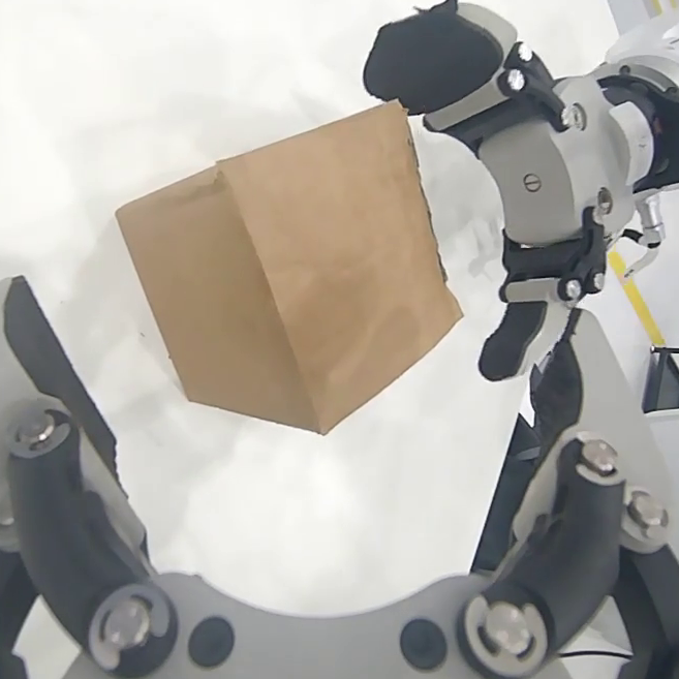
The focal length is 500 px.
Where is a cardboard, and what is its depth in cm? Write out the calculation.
Location: (289, 268)
Endpoints: (255, 150), (348, 414)
Apparent size = sqrt((348 - 255)^2 + (414 - 150)^2) = 280 px
True size ≈ 7.9 cm
Depth = focal length * true size / apparent size = 500 * 7.9 / 280 = 14.1 cm
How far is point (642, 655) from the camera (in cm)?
6.7
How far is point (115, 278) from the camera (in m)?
0.182
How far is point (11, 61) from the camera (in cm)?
16.0
